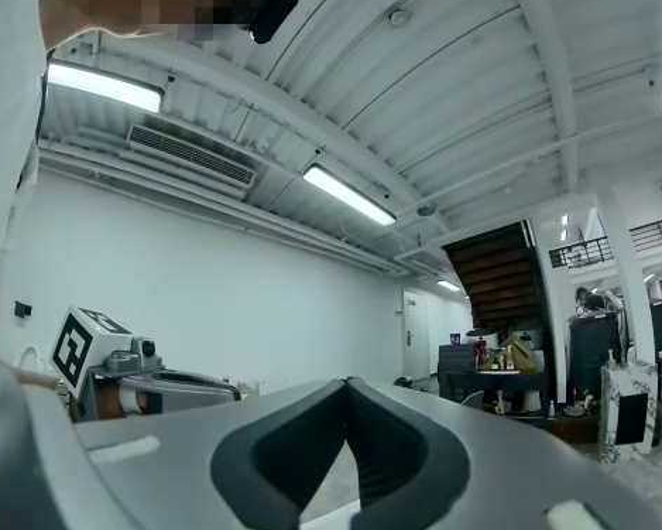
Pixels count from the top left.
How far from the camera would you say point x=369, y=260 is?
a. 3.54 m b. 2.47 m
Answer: a
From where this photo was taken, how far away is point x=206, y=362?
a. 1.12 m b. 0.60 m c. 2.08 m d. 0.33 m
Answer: c
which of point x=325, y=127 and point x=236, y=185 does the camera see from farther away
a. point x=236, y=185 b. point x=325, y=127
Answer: a
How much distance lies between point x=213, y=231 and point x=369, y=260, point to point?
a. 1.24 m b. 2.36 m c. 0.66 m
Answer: b
